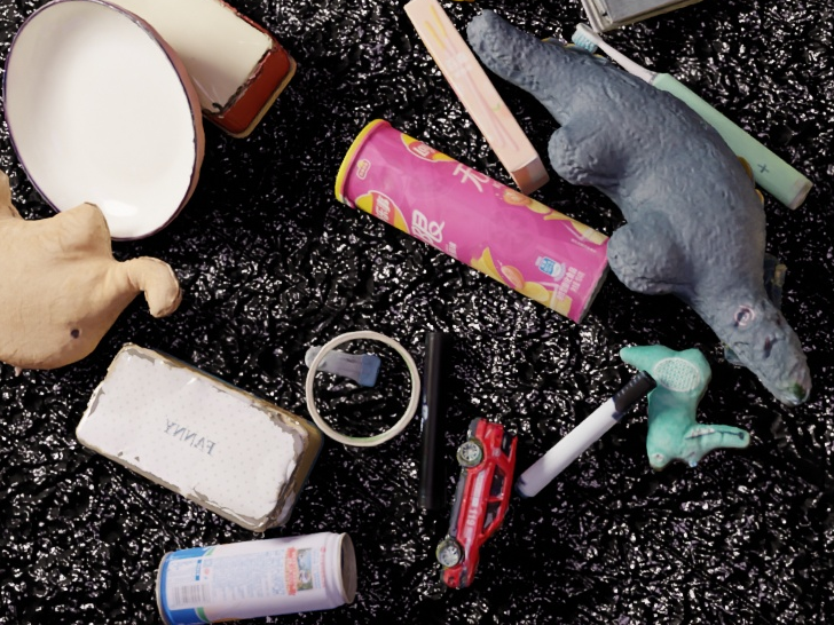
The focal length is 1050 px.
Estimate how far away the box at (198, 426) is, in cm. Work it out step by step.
Endpoints: (97, 387), (303, 485)
Actual span ≈ 17.2 cm
Span in pixels = sqrt((303 - 97)^2 + (485 - 387)^2) = 228 px
Distance from the camera = focal length * actual span / span in pixels = 1050 * 17.2 / 228 = 79.2 cm
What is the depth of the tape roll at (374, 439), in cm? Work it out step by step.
Endpoints: (362, 330), (362, 447)
Actual span ≈ 8.8 cm
Span in pixels = 447 - 330 = 117 px
Distance from the camera = focal length * actual span / span in pixels = 1050 * 8.8 / 117 = 79.0 cm
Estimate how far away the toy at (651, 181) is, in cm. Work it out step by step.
Endpoints: (474, 17), (805, 400)
Actual span ≈ 36.6 cm
Span in pixels = sqrt((805 - 474)^2 + (400 - 17)^2) = 506 px
Distance from the camera = focal length * actual span / span in pixels = 1050 * 36.6 / 506 = 75.9 cm
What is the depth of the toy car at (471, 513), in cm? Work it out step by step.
Endpoints: (494, 422), (461, 588)
Actual span ≈ 12.1 cm
Span in pixels = sqrt((494 - 461)^2 + (588 - 422)^2) = 169 px
Distance from the camera = focal length * actual span / span in pixels = 1050 * 12.1 / 169 = 75.2 cm
